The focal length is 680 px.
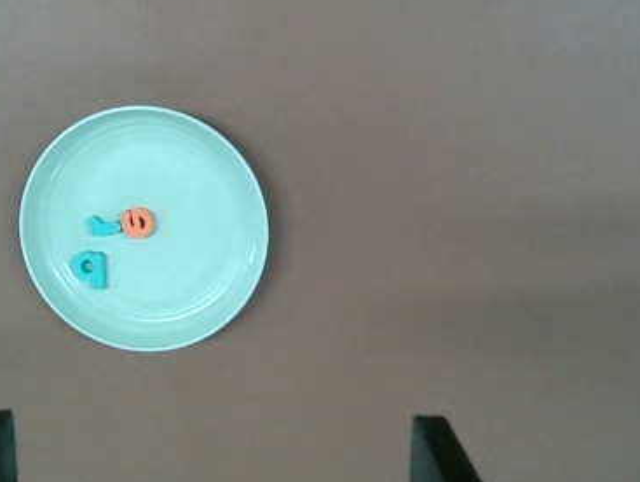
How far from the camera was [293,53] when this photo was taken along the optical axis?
521 mm

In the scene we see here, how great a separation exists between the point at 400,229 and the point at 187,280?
17.9 cm

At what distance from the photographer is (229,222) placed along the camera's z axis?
0.543 m

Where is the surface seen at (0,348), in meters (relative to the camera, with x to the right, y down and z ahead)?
(-0.275, 0.093, 0.569)

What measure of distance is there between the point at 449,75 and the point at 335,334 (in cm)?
23.0

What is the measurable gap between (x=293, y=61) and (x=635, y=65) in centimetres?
26.6

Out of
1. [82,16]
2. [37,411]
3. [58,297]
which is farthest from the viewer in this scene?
[37,411]

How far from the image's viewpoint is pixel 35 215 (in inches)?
20.65

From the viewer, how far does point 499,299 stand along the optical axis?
1.884ft

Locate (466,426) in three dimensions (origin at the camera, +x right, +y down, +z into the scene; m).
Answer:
(0.123, 0.157, 0.599)

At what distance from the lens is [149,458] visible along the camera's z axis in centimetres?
59.7

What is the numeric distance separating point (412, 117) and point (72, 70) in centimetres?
27.4

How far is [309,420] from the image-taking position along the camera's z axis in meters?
0.593

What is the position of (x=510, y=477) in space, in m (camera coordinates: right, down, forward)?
(0.162, 0.202, 0.611)

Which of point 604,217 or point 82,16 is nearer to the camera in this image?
point 82,16

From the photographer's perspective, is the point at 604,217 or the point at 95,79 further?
the point at 604,217

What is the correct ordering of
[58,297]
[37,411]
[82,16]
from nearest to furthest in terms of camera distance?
1. [82,16]
2. [58,297]
3. [37,411]

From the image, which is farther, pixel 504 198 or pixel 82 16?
pixel 504 198

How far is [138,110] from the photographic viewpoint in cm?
50.3

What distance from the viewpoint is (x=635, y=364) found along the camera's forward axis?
59.1 centimetres

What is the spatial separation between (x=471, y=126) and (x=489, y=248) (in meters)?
0.101

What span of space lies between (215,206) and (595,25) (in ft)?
1.080

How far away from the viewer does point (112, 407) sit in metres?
0.585
